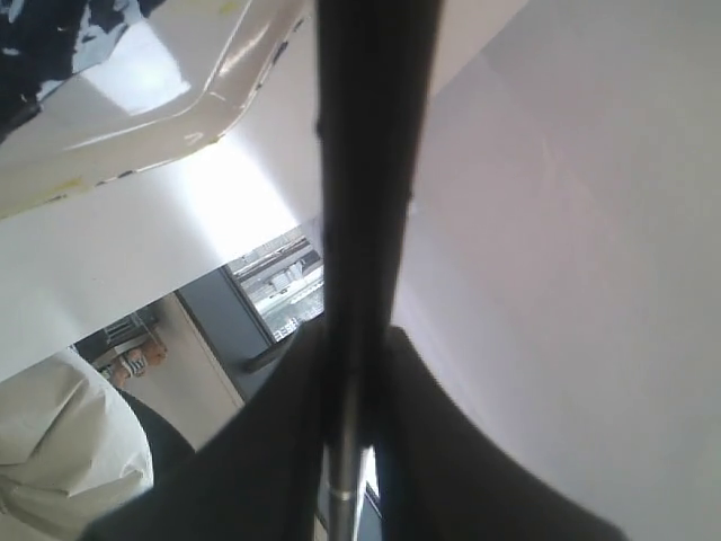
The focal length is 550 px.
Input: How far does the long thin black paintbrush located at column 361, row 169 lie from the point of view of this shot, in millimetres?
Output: Somewhere near 65 mm.
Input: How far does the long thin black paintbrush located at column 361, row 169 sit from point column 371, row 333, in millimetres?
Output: It comes to 33 mm.
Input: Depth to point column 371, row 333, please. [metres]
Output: About 0.088 m.
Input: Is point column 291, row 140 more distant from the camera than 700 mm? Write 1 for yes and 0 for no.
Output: 0
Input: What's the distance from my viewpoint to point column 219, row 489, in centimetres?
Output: Looks like 6.4 cm.
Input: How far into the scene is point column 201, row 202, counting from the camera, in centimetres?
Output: Depth: 34.8 cm.
